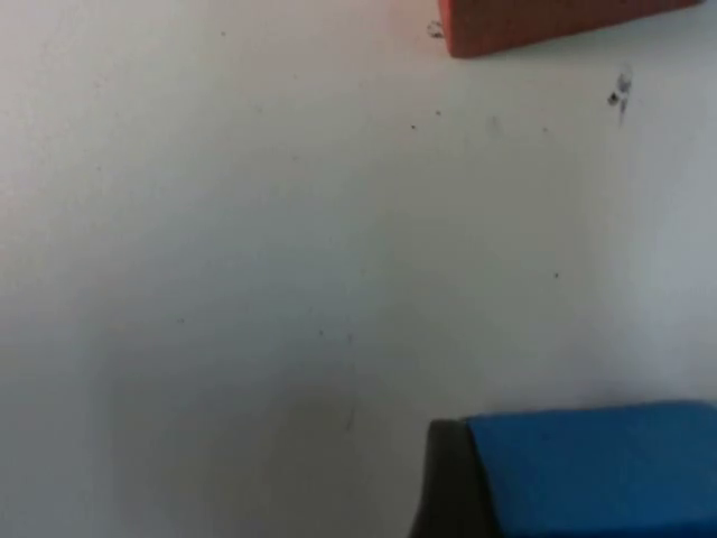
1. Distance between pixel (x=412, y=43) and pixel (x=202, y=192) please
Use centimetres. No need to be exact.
6 centimetres
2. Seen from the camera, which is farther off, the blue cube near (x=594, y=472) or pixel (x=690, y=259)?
Pixel (x=690, y=259)
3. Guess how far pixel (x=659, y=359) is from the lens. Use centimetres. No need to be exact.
14 centimetres
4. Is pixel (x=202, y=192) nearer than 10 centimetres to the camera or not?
Nope
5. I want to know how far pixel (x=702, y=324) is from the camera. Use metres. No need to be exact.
0.14 metres
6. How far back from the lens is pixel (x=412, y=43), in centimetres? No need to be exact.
14 centimetres
